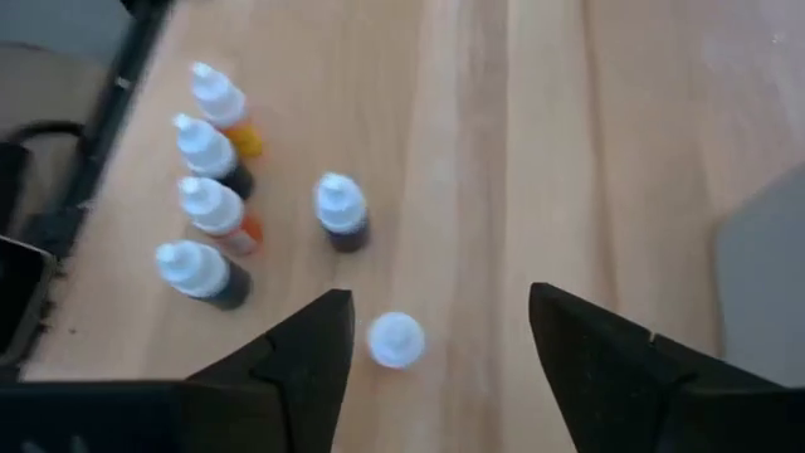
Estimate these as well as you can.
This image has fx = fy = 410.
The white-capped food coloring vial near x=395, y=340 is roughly 0.7 in across.
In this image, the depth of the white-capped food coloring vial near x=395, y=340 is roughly 4.8 in.
